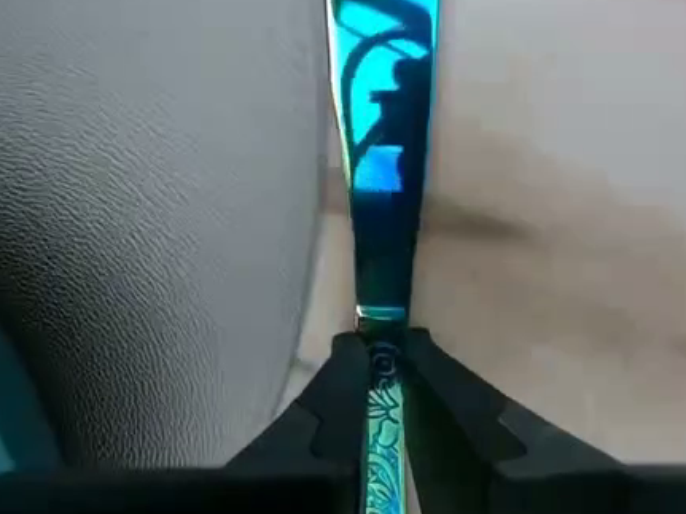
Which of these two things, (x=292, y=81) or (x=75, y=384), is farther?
(x=75, y=384)

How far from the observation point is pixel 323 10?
8.6 centimetres

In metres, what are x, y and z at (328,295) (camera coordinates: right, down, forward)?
(-0.003, 0.007, 0.098)

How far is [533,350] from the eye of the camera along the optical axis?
3.76 inches

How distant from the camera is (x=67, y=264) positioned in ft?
0.332

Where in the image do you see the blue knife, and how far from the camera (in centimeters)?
(382, 151), 9.0 centimeters

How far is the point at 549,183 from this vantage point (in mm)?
88

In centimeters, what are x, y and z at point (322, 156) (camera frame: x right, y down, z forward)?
(-0.4, -1.8, 9.2)

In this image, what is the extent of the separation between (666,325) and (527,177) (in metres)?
0.036

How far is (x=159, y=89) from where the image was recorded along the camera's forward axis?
3.56 inches

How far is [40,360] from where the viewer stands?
109 mm

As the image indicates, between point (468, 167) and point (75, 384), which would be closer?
point (468, 167)

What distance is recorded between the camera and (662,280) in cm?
8.9

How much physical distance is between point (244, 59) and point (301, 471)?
7.3 cm

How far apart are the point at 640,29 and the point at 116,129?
0.089m

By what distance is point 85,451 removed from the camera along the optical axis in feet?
0.372

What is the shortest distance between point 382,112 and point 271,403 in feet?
0.200
